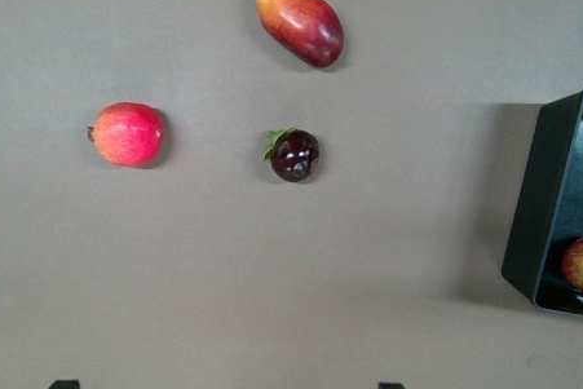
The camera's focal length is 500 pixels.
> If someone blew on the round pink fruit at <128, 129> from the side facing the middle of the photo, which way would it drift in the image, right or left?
left
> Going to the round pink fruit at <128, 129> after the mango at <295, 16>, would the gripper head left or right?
left
